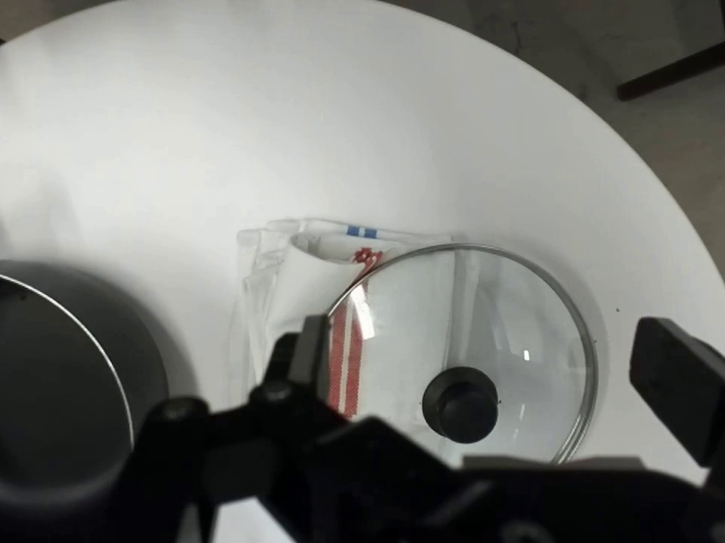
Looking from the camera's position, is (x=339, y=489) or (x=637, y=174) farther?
(x=637, y=174)

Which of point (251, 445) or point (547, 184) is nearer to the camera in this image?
point (251, 445)

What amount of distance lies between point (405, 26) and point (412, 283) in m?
0.213

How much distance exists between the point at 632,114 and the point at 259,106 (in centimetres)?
103.0

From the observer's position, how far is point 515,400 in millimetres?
478

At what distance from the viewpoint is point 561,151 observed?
0.460 metres

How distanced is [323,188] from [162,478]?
0.394 meters

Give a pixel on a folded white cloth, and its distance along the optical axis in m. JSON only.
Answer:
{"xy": [313, 289], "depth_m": 0.413}

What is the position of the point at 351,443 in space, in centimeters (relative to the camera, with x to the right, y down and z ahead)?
(-0.2, 2.9, 9.4)

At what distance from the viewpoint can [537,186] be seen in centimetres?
46.4

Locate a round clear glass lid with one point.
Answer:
[495, 332]

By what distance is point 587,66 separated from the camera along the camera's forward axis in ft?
3.944

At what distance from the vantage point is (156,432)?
0.341 ft

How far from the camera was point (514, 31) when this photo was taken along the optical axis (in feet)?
3.931

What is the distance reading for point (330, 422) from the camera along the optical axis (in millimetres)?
105

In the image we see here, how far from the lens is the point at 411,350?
44.2 centimetres

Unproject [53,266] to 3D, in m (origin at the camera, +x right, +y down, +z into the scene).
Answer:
(-0.265, -0.004, 0.483)

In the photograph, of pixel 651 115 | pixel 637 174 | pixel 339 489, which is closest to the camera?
pixel 339 489

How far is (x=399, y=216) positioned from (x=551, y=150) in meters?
0.139
